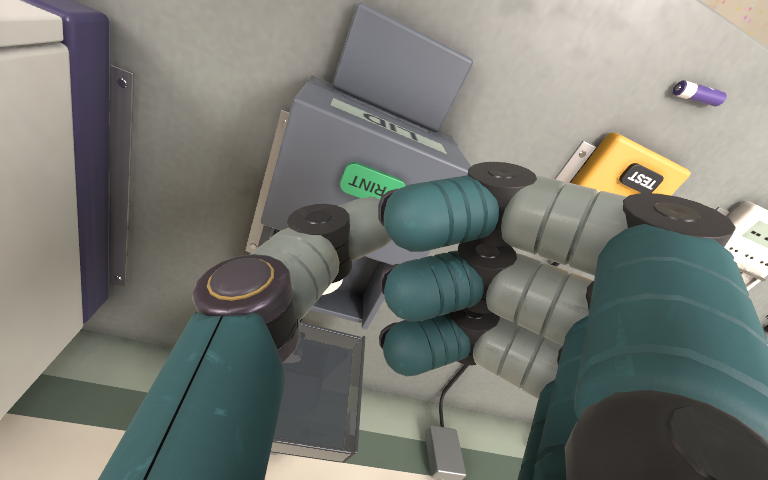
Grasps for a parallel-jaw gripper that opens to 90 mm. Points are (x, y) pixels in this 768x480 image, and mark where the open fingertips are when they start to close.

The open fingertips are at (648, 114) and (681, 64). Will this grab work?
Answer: No

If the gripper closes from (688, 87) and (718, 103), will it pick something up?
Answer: No

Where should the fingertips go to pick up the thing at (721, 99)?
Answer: [[683, 111], [708, 72]]

